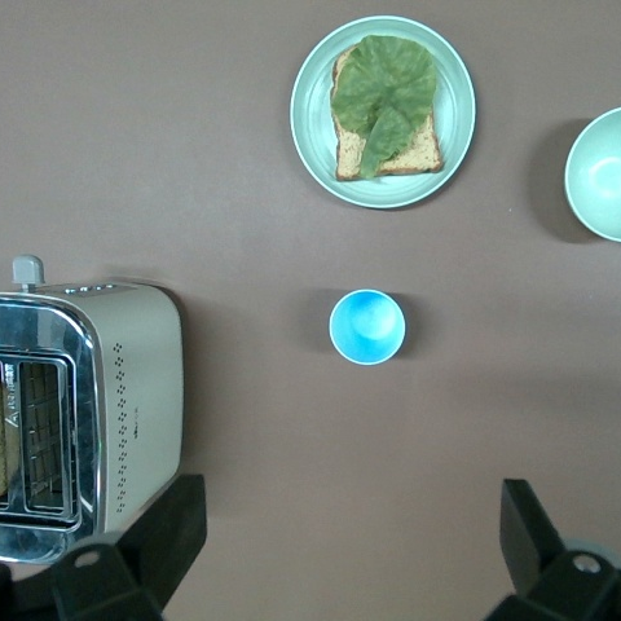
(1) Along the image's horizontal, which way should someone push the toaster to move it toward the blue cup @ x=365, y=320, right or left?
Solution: right
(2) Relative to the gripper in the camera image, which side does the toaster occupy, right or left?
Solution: left
